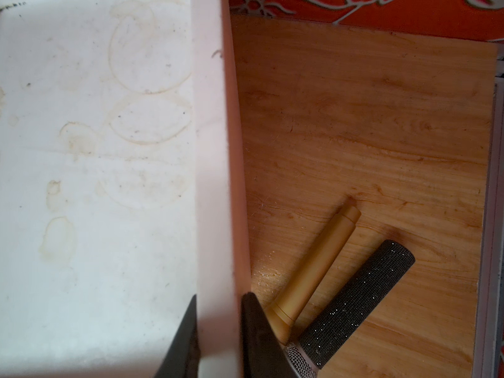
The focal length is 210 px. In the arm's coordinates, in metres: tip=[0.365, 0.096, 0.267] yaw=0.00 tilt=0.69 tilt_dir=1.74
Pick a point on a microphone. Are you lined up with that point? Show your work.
Microphone: at (374, 280)
Going straight down, the gripper lands at: (225, 306)
Error right in the picture ≈ 0.169 m
Error up in the picture ≈ -0.023 m (as if seen from straight overhead; perspective puts the point's pixel above the landing spot)
Picture right, in the arm's axes = (cos(yaw), sin(yaw)) = (cos(0.00), sin(0.00)) = (1.000, 0.000)
Picture up, in the arm's axes = (-sin(yaw), cos(yaw)) = (0.000, 1.000)
Move = error right × picture right + error up × picture up = 0.169 × (1.000, 0.000) + (-0.023) × (0.000, 1.000) = (0.169, -0.023) m
Target = tip + move = (0.365, 0.096) + (0.169, -0.023) = (0.534, 0.073) m
Distance to move = √(0.169² + (-0.023)²) = 0.171 m
Lined up (within 0.02 m)? 0.171 ≥ 0.02, so no
